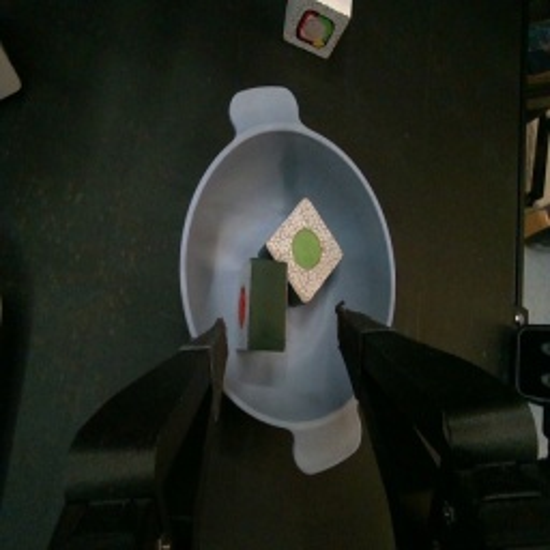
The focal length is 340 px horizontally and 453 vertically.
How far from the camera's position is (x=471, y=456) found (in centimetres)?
7.1

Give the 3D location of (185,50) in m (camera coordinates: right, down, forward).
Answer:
(-0.061, -0.115, 0.225)

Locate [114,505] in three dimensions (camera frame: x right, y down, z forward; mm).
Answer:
(-33, 35, 69)

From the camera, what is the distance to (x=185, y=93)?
0.223 m

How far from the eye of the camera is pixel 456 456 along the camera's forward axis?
0.071m

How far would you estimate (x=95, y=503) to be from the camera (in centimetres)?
6.9

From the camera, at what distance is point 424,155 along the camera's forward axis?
0.913ft

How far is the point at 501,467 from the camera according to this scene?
0.071m

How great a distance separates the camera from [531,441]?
71mm

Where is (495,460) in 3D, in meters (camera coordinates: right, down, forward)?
(0.047, 0.029, 0.071)

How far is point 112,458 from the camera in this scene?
0.070 metres

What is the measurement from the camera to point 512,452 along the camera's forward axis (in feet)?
0.234
